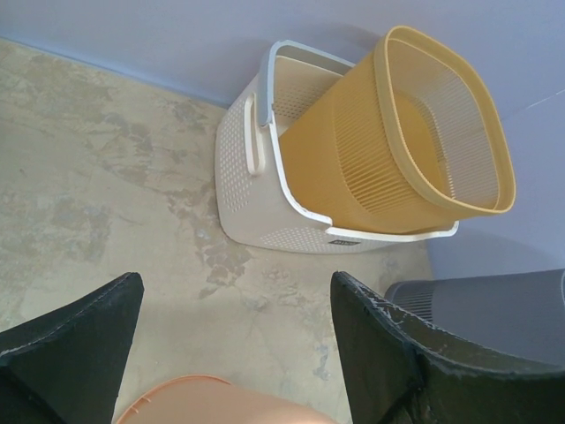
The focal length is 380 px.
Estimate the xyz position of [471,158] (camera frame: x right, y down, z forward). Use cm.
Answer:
(29.3, -8.3, 61.0)

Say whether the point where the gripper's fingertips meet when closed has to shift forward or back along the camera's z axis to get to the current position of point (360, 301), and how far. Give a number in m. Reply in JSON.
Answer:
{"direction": "back", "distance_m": 0.037}

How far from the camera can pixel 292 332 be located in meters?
0.630

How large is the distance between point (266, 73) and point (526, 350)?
541mm

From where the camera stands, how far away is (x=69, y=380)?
0.084 m

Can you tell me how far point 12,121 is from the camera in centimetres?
47.0

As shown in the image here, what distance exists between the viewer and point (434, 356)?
0.235 feet

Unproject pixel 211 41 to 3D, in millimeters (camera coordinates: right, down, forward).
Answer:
(-107, -255, 565)

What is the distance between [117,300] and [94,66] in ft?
1.846

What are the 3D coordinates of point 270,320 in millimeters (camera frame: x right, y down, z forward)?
(-20, 175, 612)

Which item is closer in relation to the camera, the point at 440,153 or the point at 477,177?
the point at 477,177

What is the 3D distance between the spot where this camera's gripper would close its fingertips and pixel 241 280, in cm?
46.5

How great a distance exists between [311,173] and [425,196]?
6.26 inches

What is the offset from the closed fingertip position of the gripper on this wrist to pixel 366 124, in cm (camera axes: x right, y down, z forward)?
(11.5, -12.8, 30.7)

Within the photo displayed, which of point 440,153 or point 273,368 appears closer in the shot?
point 273,368

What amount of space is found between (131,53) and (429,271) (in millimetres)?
759

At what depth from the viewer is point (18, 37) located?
0.505 meters

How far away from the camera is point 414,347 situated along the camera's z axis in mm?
79

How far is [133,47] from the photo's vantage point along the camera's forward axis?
55.3 centimetres

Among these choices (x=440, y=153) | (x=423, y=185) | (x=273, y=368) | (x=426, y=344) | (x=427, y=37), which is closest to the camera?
(x=426, y=344)

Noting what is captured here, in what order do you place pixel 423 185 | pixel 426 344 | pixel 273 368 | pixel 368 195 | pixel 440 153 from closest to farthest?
pixel 426 344
pixel 423 185
pixel 368 195
pixel 273 368
pixel 440 153

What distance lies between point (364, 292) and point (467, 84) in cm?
57.8

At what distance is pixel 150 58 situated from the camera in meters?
0.579

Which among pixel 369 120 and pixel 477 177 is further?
pixel 477 177

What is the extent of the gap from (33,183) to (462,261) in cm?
86.4

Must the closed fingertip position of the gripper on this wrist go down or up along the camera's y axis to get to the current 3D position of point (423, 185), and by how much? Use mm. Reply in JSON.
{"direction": "up", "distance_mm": 55}

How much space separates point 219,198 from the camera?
60.3 cm
